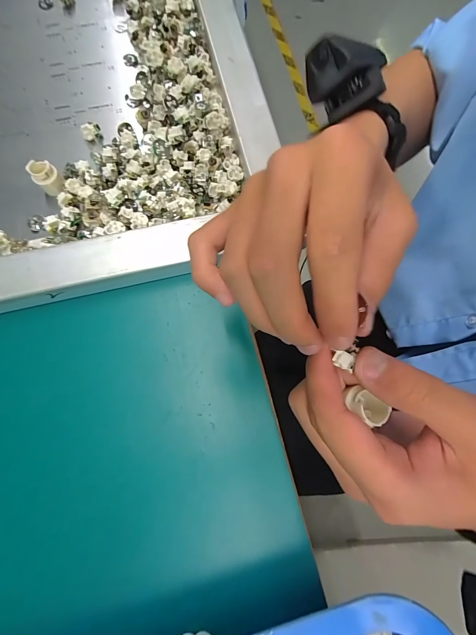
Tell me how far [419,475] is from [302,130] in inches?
72.21

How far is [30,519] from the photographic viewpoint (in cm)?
29.6

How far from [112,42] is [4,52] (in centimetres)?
11.1

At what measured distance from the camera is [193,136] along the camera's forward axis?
10.64 inches

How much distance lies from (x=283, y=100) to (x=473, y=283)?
1665 millimetres

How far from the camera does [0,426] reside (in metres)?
0.366

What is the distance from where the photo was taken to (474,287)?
9.34 inches

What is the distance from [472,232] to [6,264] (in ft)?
1.219

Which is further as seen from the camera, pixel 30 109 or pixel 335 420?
pixel 30 109

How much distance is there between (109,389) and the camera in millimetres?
431

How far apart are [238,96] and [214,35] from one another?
7.3 cm

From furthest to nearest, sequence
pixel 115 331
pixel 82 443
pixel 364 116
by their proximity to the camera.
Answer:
pixel 115 331
pixel 82 443
pixel 364 116

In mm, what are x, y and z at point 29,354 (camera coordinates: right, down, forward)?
(-307, 54, 419)

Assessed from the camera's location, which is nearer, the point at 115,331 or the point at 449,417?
the point at 449,417

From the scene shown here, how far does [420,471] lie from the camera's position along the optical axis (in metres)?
0.120

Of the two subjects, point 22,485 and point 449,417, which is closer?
point 449,417

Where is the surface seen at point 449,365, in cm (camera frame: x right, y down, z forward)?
(18.5, 4.2, 25.0)

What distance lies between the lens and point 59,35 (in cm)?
31.2

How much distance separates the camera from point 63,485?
333 mm

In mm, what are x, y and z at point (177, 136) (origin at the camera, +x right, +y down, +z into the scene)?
(-55, -164, 258)

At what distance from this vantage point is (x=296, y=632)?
0.529 ft

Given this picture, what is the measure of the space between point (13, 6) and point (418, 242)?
513 mm

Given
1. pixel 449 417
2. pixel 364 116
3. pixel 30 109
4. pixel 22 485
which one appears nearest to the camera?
pixel 449 417
